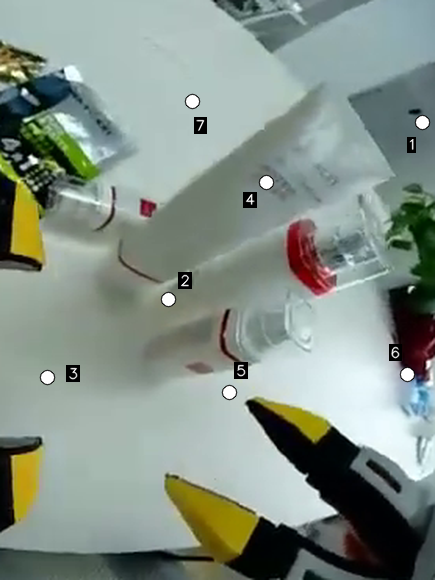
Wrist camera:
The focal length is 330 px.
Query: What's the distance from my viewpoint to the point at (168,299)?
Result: about 24.3 centimeters
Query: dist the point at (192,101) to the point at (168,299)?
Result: about 30.0 centimeters
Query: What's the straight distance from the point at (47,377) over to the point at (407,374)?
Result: about 95.0 centimeters
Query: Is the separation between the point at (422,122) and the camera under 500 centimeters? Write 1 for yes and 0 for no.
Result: 1
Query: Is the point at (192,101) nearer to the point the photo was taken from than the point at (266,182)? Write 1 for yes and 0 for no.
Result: 0
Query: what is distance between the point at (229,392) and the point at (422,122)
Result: about 335.3 centimeters
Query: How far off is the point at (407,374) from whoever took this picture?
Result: about 83.4 centimeters
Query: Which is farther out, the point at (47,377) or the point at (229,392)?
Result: the point at (229,392)
